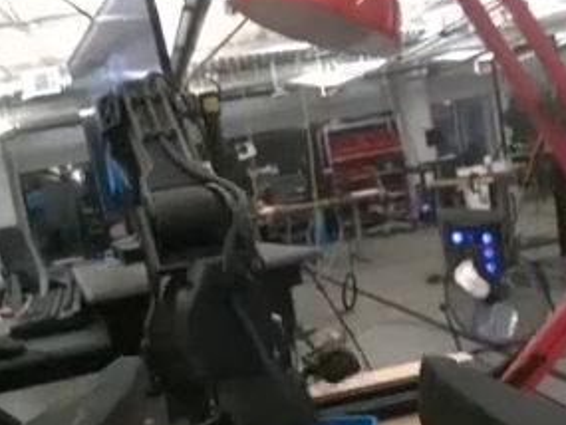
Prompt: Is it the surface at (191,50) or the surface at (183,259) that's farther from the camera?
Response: Comparing the surface at (183,259) and the surface at (191,50), the more distant object is the surface at (191,50).

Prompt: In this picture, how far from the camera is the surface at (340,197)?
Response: The surface at (340,197) appears at a camera distance of 4.77 metres.

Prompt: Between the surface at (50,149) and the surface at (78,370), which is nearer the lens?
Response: Of the surface at (78,370) and the surface at (50,149), the lower depth value goes to the surface at (78,370).

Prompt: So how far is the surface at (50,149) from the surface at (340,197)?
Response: As the crow flies, the surface at (50,149) to the surface at (340,197) is 2.15 metres.

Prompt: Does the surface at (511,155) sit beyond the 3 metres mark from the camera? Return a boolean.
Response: true

